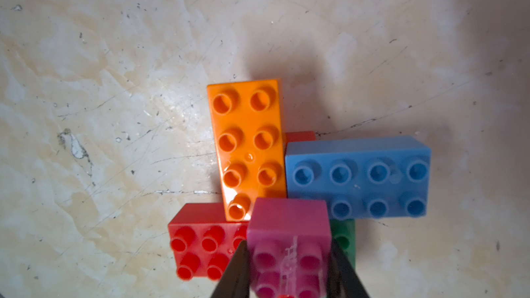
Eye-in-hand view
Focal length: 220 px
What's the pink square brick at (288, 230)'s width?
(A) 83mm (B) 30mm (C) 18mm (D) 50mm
(B)
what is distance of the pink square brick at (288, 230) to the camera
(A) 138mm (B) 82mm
(B)
